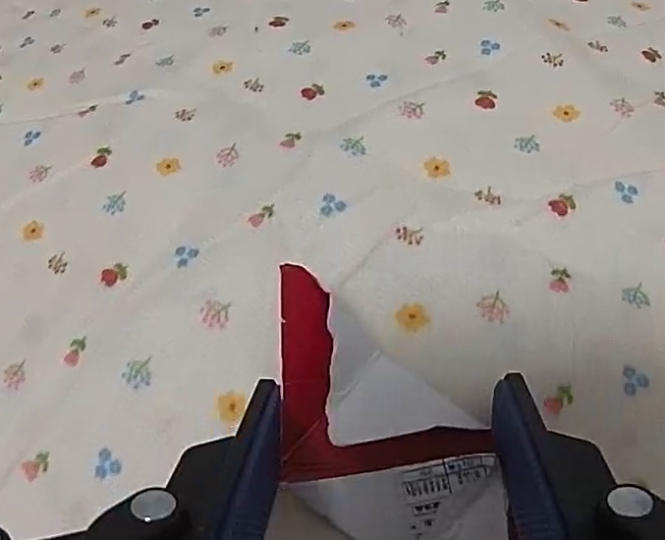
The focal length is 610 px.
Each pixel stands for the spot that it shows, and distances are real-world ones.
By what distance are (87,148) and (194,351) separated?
88 mm

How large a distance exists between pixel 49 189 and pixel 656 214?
0.605 ft

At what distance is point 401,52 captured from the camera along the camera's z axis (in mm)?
199

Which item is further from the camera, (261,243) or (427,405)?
(261,243)

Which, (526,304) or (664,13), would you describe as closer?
(526,304)

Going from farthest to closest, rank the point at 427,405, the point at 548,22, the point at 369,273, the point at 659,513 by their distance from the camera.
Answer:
the point at 548,22
the point at 369,273
the point at 427,405
the point at 659,513

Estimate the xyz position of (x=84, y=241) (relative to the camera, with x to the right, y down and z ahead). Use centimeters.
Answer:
(-7.2, -0.8, 16.6)

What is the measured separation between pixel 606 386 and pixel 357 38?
0.480ft

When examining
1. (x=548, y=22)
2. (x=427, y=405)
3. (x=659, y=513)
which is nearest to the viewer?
(x=659, y=513)

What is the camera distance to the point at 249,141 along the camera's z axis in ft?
0.590

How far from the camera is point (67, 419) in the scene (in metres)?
0.135

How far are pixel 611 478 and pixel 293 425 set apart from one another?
0.068 m

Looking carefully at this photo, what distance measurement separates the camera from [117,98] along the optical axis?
7.91 inches

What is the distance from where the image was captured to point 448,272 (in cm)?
14.8

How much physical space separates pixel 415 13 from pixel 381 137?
0.230ft

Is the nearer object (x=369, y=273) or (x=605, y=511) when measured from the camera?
(x=605, y=511)

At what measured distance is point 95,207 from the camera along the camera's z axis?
0.565ft

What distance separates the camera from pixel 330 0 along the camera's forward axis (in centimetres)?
22.2

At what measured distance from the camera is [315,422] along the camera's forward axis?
0.129 metres

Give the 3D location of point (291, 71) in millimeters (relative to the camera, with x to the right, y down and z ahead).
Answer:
(-15, -67, 198)

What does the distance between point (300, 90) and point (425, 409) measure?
0.375 feet

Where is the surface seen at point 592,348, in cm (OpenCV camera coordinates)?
(6.1, 1.9, 13.2)

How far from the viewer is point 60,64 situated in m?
0.219
